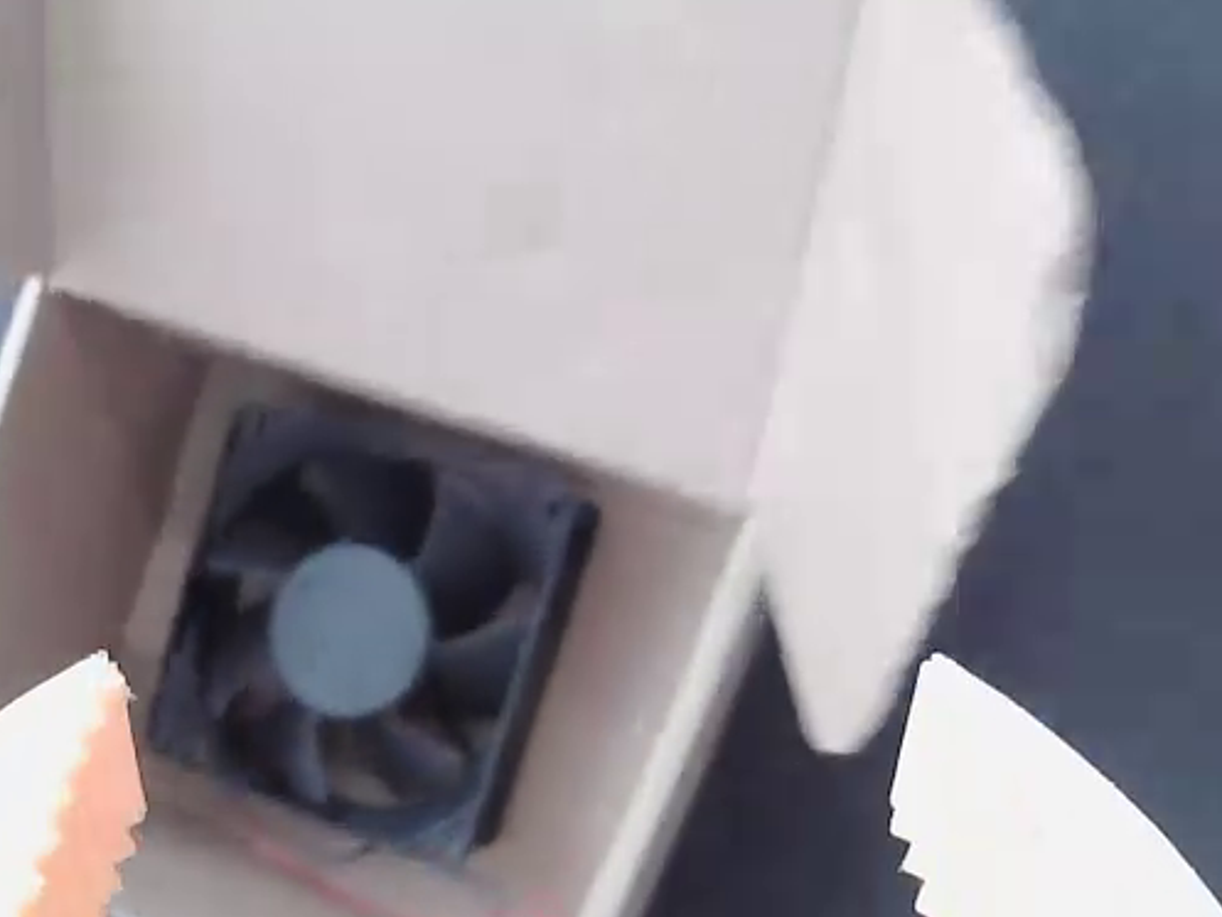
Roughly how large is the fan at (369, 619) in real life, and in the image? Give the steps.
Physical size ≈ 10.1 cm
Endpoints: (311, 811), (424, 442)
Apparent size = √((424 - 311)² + (811 - 442)²) = 386 px
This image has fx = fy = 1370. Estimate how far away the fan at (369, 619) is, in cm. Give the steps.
Distance = focal length · physical size / apparent size = 1370 · 10.1 / 386 = 35.8 cm
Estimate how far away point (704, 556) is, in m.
0.335
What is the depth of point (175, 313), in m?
0.278
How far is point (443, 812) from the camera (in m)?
0.337
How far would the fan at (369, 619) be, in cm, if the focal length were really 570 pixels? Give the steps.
Distance = focal length · physical size / apparent size = 570 · 10.1 / 386 = 14.9 cm
